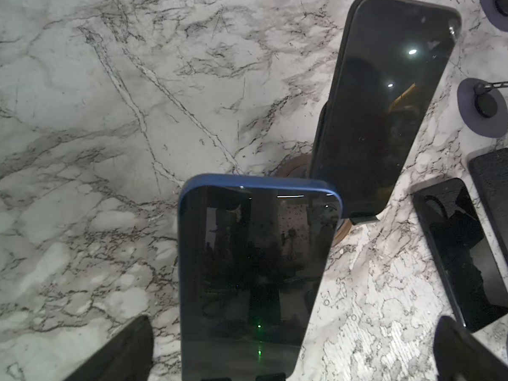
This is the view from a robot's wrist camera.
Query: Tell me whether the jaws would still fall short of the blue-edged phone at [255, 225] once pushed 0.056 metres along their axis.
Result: No
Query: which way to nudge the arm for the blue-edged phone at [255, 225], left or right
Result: left
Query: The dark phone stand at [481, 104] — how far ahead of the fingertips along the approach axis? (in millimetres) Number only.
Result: 306
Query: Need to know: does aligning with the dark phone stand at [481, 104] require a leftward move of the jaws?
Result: No
